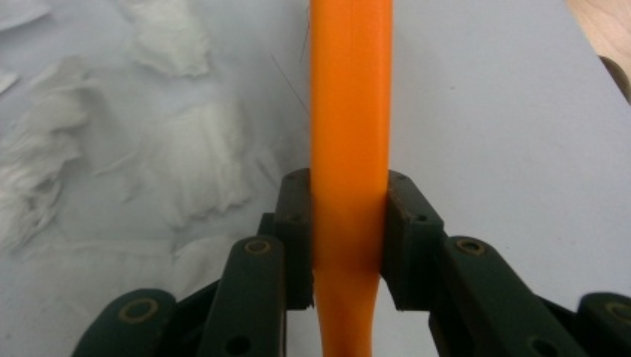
the spot at pixel (506, 165) depth - 17.9 cm
orange brush handle pixel - (350, 112)
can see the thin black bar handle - no
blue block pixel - blue block not visible
